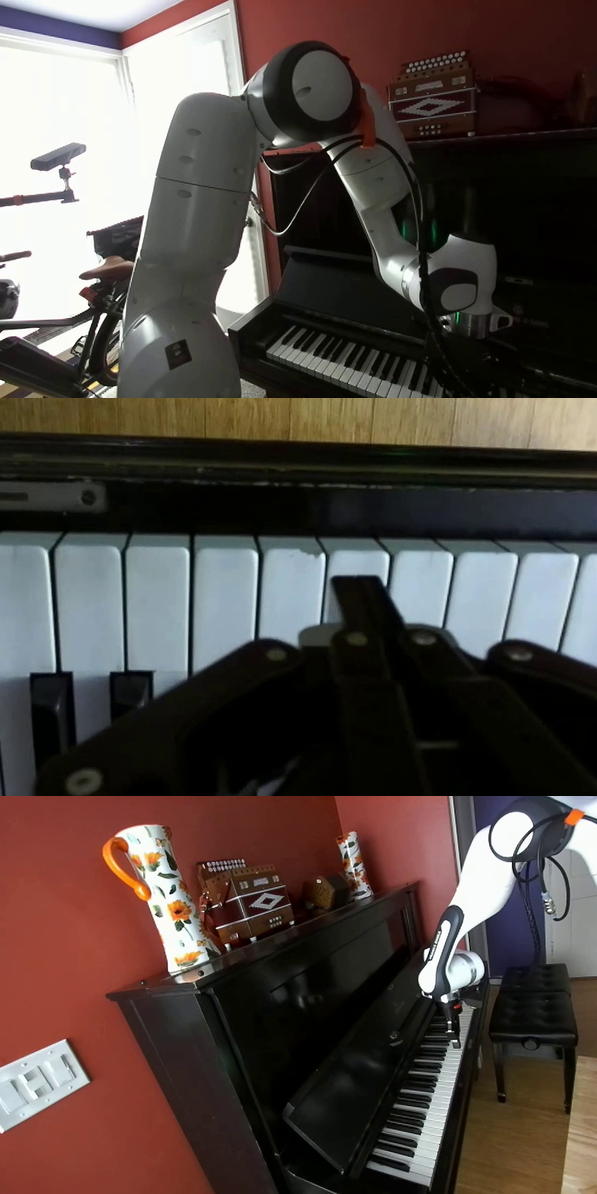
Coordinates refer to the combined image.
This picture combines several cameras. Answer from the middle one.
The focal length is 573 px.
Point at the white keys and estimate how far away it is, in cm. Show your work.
Position in the image: (224, 603)
Opposite edges: (192, 604), (256, 607)
Apparent size = sqrt((256 - 192)**2 + (607 - 604)**2) = 64 px
Real size ~ 2.3 cm
Depth = focal length * real size / apparent size = 573 * 2.3 / 64 = 20.6 cm
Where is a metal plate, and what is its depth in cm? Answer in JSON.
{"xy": [9, 495], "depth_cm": 20.5}
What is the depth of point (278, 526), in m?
0.218
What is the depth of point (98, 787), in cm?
8.4
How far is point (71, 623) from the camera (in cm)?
20.1
